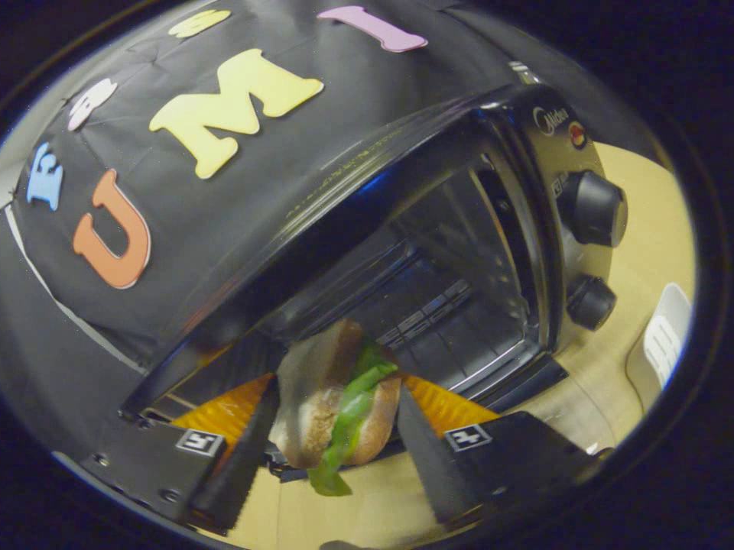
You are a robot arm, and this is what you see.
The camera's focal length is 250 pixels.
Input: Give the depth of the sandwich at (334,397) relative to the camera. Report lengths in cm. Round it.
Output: about 10 cm
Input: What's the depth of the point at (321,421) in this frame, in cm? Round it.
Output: about 10 cm
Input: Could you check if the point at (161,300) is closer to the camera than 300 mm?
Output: no
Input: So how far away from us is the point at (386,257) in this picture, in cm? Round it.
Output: about 46 cm
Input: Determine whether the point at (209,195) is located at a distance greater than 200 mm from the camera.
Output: yes
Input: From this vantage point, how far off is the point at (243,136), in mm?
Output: about 359 mm
